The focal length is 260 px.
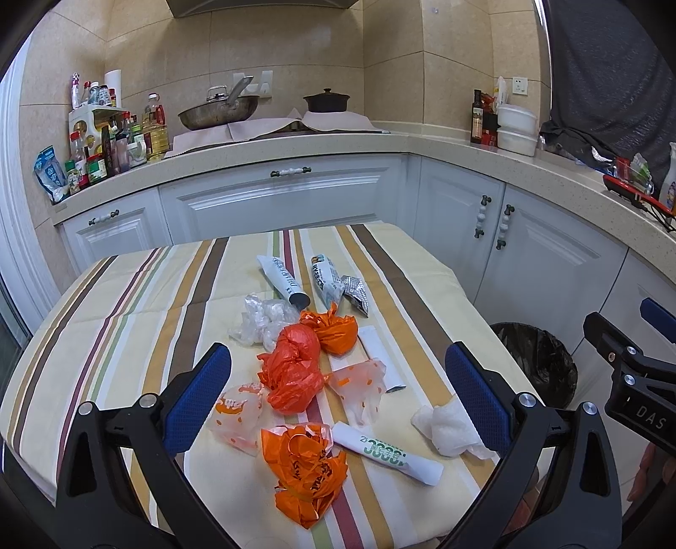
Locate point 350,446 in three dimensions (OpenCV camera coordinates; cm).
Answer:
(0.8, 13.0, 16.5)

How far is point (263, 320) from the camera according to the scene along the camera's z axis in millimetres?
262

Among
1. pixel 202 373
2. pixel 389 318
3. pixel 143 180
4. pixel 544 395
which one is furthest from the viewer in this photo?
pixel 143 180

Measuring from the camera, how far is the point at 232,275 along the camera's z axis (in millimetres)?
387

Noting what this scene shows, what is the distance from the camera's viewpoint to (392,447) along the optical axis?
6.45 inches

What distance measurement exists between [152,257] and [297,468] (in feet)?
1.654

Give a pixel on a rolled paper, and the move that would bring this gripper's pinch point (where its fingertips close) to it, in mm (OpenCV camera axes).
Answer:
(389, 454), offset (37, 99, 26)

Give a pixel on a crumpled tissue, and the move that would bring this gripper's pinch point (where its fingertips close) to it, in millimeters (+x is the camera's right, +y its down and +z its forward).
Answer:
(448, 425), offset (84, 82, 32)

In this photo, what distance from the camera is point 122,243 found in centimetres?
57.2

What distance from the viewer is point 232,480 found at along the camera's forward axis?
14.1 centimetres

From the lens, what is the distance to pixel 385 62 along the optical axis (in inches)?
34.95

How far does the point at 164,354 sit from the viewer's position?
0.244 m

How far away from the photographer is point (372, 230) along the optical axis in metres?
0.523

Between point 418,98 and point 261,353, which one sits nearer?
point 261,353

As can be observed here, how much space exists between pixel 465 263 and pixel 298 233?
0.493m

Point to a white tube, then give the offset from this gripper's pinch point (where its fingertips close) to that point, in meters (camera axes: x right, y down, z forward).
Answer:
(282, 279), offset (-0.071, -0.027, 0.191)

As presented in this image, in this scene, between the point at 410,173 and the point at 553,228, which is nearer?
the point at 553,228

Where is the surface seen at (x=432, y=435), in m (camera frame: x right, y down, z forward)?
(0.073, 0.129, 0.169)

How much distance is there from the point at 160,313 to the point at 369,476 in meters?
0.331

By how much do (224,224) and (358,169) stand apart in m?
0.443
